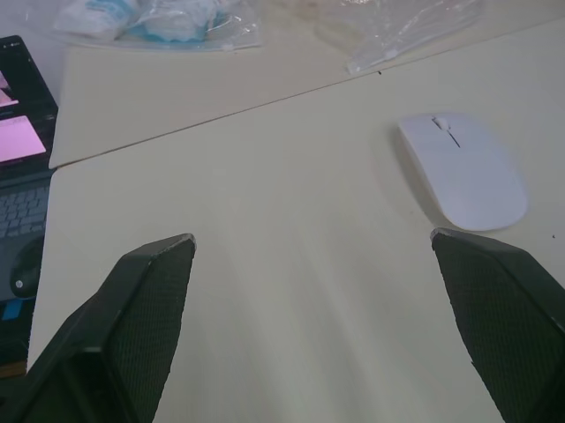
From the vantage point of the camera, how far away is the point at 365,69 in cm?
32.6

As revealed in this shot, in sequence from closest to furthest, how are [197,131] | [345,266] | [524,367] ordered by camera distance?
[524,367]
[345,266]
[197,131]

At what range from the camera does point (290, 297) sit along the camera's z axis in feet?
0.637

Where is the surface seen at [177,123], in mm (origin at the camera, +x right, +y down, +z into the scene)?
(-85, -70, 278)

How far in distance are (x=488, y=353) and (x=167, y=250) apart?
7.5 cm

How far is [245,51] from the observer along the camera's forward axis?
34.7cm

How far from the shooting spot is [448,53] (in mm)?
337

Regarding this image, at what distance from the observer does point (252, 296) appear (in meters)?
0.196

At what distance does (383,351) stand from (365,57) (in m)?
0.272

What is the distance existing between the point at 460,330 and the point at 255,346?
0.118 meters

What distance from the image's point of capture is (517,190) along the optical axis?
0.720 ft

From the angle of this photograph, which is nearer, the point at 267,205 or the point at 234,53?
the point at 267,205

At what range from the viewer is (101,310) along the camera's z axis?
61 millimetres

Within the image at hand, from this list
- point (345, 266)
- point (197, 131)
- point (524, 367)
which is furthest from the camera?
point (197, 131)

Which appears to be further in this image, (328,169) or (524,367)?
(328,169)

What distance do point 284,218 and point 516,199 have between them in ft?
0.483

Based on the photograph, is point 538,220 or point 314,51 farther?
point 314,51

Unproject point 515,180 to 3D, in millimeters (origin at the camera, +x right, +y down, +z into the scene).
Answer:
(153, -20, 225)

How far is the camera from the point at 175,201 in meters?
0.237

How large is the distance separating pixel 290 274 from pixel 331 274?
24 millimetres

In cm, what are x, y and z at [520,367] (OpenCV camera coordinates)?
(4.5, 3.0, 6.4)

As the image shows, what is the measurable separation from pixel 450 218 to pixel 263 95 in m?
0.183

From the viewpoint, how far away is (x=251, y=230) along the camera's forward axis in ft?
0.733
